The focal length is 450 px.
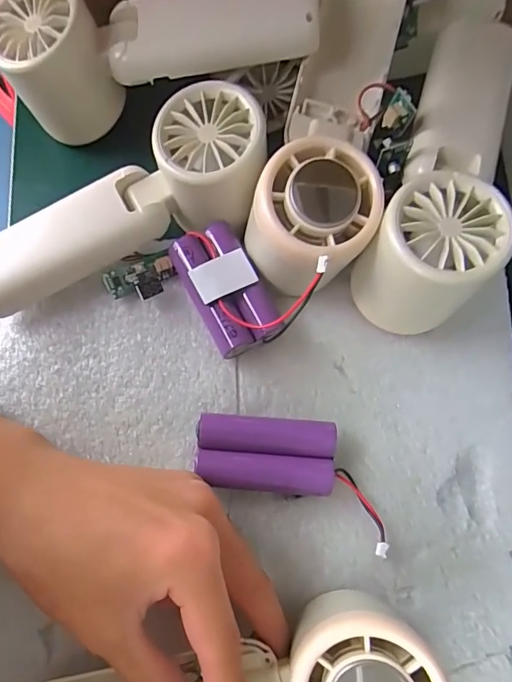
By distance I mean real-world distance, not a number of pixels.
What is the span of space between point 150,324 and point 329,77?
0.159 metres

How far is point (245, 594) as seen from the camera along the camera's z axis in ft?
0.558

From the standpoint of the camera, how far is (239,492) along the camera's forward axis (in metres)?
0.216

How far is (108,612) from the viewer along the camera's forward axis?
0.145 m

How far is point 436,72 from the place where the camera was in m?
0.270

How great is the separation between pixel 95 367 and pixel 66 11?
0.563 feet

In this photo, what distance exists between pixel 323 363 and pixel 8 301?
0.552 ft

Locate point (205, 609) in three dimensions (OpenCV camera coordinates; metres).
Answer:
(-0.018, 0.097, 0.146)

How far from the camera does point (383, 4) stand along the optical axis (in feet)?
0.932

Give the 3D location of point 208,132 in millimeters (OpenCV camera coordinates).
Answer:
(-25, -96, 237)

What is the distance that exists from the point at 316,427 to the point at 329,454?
0.046 feet

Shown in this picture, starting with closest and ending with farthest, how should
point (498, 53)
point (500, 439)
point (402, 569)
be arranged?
point (402, 569) → point (500, 439) → point (498, 53)

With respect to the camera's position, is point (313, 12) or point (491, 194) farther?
point (313, 12)

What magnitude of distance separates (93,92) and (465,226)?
0.205 meters

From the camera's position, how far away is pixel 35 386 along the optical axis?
0.744 feet

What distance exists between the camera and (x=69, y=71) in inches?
9.98

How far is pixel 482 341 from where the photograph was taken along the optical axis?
253 mm

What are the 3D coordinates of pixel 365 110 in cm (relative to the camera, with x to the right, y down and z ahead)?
(5.2, -11.0, 25.8)

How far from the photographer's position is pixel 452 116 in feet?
0.846

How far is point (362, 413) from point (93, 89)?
227 millimetres

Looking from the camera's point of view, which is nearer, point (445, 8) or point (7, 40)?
point (7, 40)

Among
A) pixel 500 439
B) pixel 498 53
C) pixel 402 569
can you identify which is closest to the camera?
pixel 402 569
